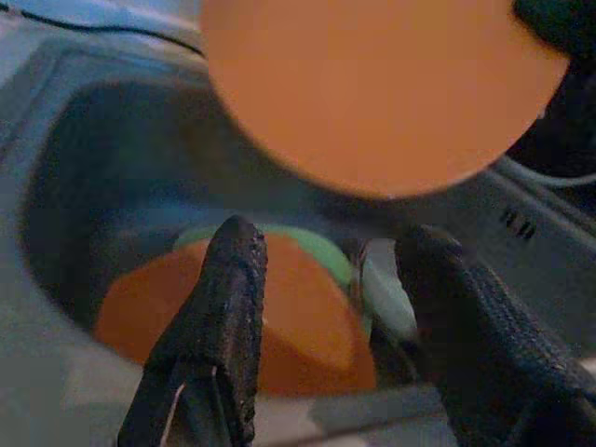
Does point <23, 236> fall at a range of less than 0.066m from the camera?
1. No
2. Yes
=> 1
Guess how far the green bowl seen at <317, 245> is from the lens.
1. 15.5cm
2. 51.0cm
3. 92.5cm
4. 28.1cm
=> 2
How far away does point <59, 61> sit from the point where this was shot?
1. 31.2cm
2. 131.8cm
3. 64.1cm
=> 1
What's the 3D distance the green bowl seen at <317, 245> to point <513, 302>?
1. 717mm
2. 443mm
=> 2
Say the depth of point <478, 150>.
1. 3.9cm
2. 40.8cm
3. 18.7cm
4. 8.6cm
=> 3
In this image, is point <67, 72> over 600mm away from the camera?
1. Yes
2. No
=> 2
